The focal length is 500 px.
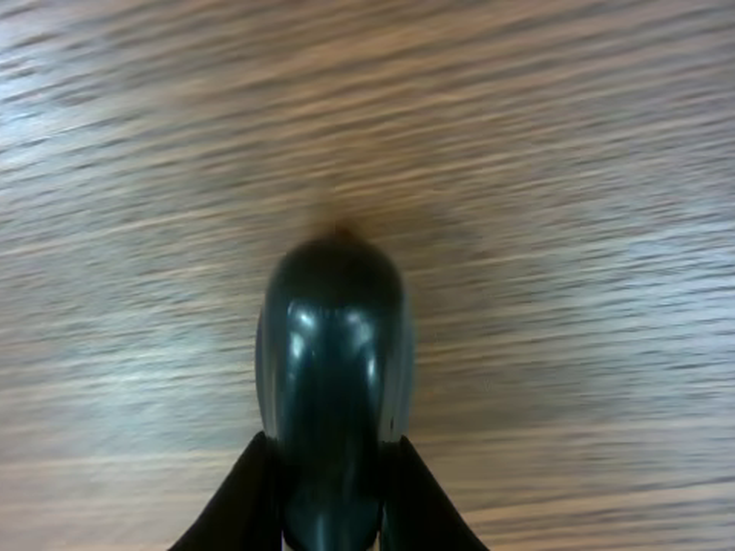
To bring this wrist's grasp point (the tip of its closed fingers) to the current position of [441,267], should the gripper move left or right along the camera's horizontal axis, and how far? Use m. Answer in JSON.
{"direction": "right", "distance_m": 0.019}

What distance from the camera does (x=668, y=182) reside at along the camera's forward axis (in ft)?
0.240

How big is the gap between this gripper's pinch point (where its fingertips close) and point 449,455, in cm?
2.3

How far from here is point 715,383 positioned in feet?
0.293

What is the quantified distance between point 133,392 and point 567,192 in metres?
0.083

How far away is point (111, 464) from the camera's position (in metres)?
0.101

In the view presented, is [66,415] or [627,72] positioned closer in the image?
[627,72]

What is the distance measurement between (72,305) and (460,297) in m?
0.067

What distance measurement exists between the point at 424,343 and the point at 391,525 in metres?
0.029

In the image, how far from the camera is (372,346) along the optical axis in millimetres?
70

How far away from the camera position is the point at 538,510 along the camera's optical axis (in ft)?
0.344

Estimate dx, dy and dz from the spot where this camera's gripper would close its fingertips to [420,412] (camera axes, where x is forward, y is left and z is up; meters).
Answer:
(-0.002, -0.017, 0.009)

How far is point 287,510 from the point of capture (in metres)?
0.079

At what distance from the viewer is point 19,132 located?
70 mm

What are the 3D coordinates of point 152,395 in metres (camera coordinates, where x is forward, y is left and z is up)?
(0.092, 0.041, -0.023)

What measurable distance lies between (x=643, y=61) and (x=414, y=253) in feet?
0.128

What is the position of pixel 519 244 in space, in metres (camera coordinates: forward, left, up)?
(0.078, -0.023, 0.005)

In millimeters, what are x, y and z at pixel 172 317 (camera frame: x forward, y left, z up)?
(84, 34, -7)

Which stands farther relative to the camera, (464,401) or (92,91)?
(464,401)

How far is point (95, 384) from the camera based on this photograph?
0.091 metres

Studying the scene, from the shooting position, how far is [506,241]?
0.254 feet

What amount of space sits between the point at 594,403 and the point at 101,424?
0.310 ft

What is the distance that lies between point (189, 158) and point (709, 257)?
80mm
